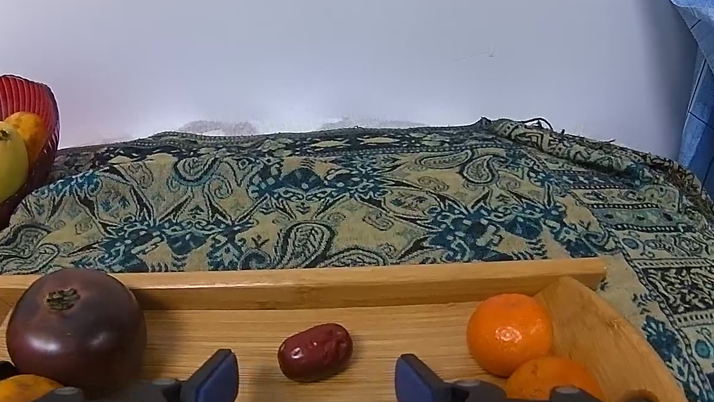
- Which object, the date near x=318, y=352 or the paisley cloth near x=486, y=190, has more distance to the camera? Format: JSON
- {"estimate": "paisley cloth"}
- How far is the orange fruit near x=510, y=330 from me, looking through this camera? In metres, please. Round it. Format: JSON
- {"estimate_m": 0.17}
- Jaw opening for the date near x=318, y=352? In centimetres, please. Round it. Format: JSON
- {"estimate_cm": 2}
